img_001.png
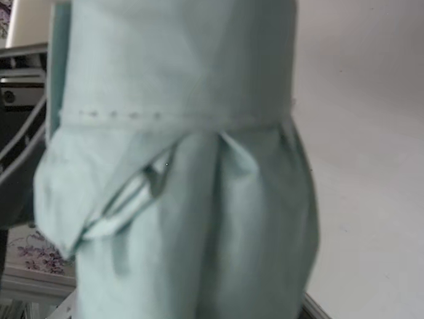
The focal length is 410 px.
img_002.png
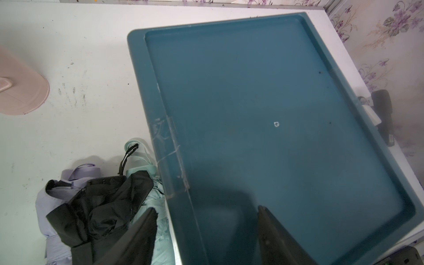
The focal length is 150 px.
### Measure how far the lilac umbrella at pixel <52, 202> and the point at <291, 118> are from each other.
Approximately 0.306 metres.

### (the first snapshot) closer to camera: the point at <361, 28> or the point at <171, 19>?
The point at <171, 19>, by the look of it.

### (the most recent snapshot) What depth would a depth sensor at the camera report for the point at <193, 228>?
Its depth is about 0.090 metres.

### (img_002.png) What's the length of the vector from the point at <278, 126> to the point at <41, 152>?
roughly 0.398 metres

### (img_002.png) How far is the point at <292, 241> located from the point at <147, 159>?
Estimated: 0.288 metres.

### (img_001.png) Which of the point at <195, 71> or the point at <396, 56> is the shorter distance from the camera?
the point at <195, 71>

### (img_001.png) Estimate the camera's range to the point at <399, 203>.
Approximately 0.337 metres.

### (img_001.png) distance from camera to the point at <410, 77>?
Estimated at 0.354 metres.

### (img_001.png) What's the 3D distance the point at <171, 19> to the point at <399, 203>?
Around 0.319 metres.

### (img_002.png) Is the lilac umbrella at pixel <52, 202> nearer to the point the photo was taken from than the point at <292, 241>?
Nope.

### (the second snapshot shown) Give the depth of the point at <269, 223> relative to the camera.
Roughly 0.080 metres from the viewpoint.

